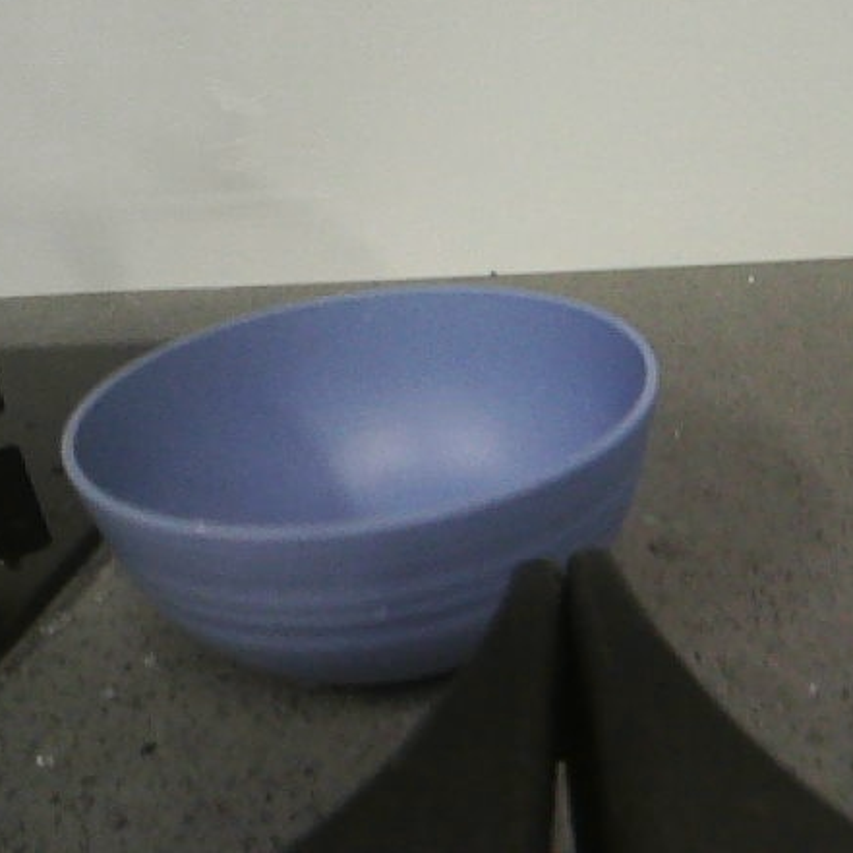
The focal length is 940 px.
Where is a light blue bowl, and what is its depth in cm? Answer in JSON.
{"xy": [325, 476], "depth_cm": 30.4}
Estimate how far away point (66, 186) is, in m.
0.56
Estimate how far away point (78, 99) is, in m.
0.54
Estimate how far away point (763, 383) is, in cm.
40.4
